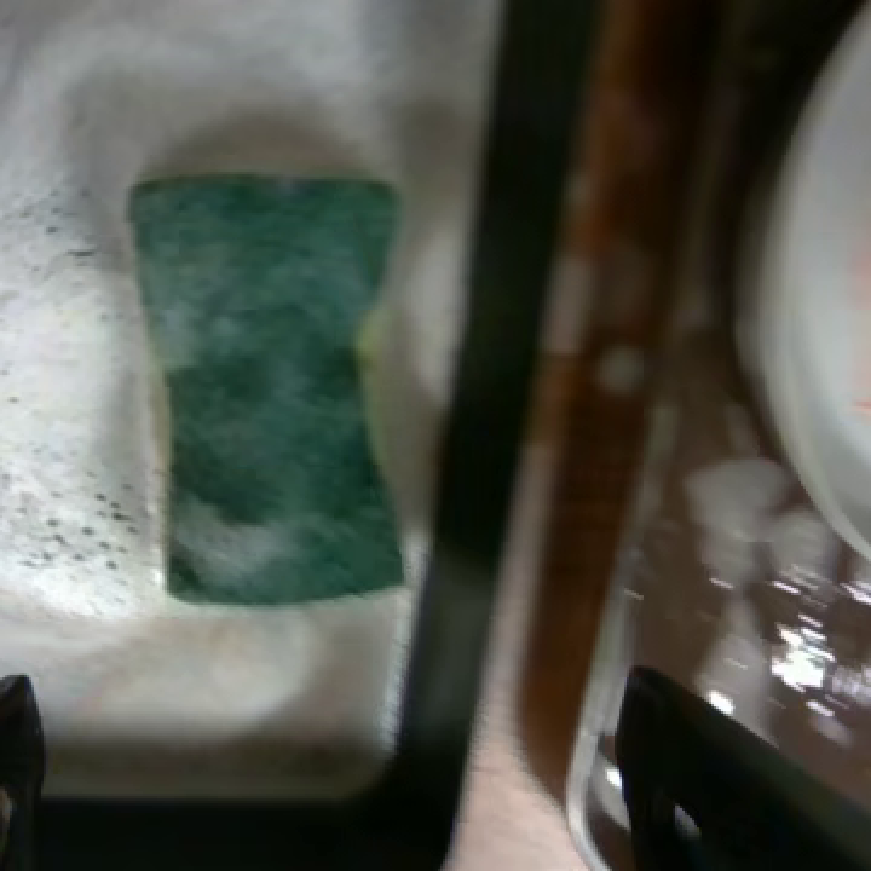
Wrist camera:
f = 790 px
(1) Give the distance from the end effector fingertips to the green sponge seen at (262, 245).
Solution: 93 mm
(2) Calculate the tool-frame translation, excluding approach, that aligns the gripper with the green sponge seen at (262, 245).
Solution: left 14 mm and up 38 mm
